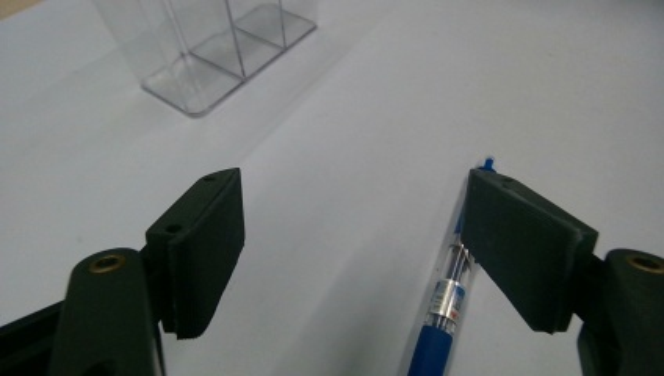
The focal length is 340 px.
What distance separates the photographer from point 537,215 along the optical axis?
77mm

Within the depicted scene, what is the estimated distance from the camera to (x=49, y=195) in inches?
6.93

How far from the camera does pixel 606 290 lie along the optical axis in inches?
2.51

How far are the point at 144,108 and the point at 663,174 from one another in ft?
0.98

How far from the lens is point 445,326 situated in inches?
5.24

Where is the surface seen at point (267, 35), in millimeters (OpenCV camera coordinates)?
(-42, -99, 220)

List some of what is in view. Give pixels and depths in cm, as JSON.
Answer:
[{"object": "blue pen", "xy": [443, 301], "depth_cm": 13.9}]

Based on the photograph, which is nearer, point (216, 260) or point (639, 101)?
point (216, 260)

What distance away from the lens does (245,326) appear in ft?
0.46

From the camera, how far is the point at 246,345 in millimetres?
135

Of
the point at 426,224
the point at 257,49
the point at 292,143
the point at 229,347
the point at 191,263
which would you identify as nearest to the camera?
the point at 191,263

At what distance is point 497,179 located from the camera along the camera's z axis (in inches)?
3.67

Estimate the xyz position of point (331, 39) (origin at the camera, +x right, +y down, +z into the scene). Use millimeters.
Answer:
(-1, -110, 252)

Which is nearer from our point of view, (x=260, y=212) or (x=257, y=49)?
(x=260, y=212)

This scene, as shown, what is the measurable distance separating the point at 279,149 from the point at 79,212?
0.11 m

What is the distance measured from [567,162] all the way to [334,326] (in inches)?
6.11

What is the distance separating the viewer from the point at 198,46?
0.589 ft

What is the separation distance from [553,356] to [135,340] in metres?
0.15
